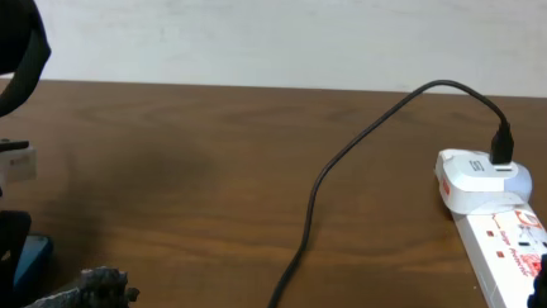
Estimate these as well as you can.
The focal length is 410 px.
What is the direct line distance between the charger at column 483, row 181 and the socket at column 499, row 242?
About 5.6 cm.
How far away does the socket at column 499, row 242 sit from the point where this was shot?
Around 29.0 cm.
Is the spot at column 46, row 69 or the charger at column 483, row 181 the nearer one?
That would be the charger at column 483, row 181.
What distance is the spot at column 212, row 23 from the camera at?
That's 58.6 cm.
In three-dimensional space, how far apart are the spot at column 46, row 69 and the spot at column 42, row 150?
approx 23.1 cm
